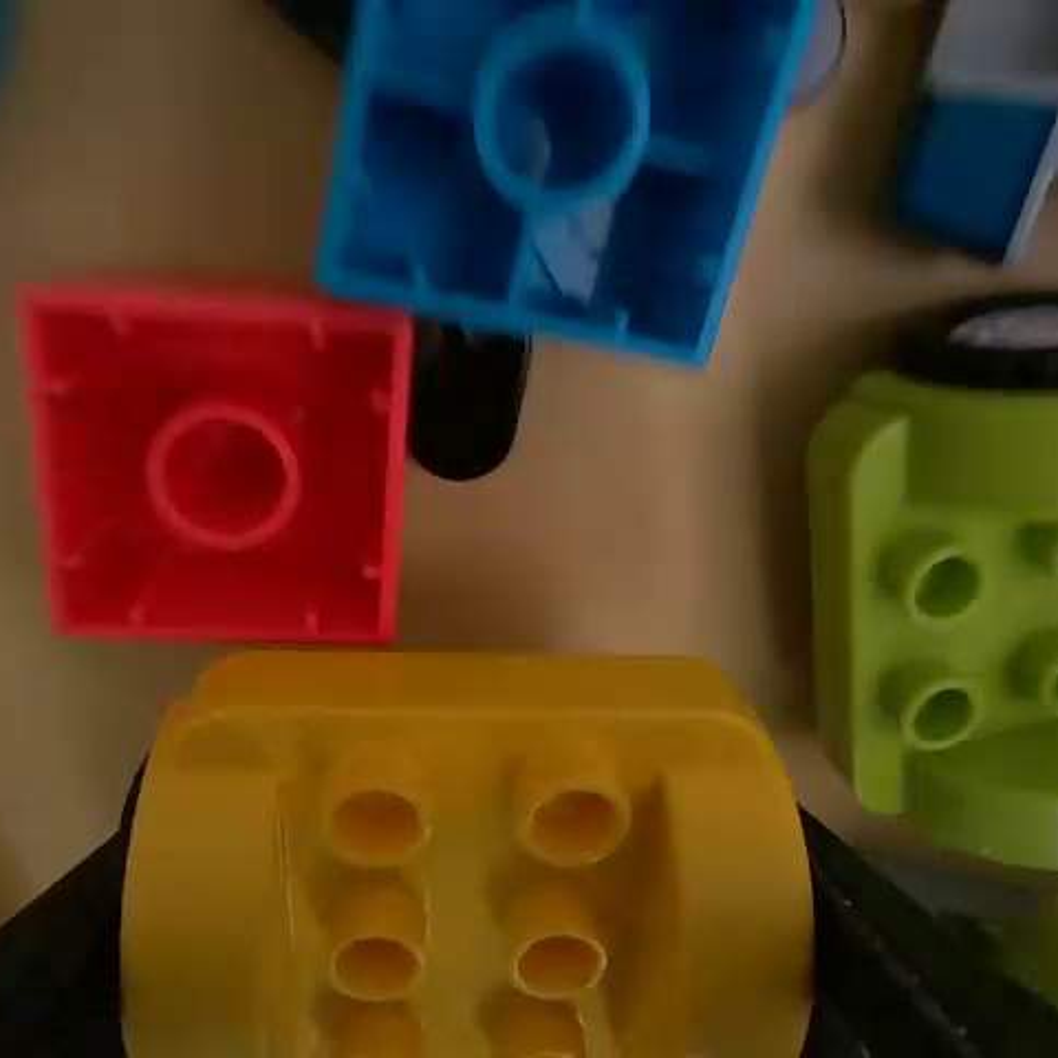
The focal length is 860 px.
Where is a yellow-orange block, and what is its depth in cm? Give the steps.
Pixel: (402, 854)
Opposite edges: (131, 855), (803, 855)
Apparent span = 803 - 131 = 672 px
Actual span ~ 5.4 cm
Distance from the camera = focal length * actual span / apparent span = 860 * 5.4 / 672 = 6.9 cm
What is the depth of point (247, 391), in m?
0.081
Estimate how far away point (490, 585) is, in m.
0.110
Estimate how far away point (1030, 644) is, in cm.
9.6
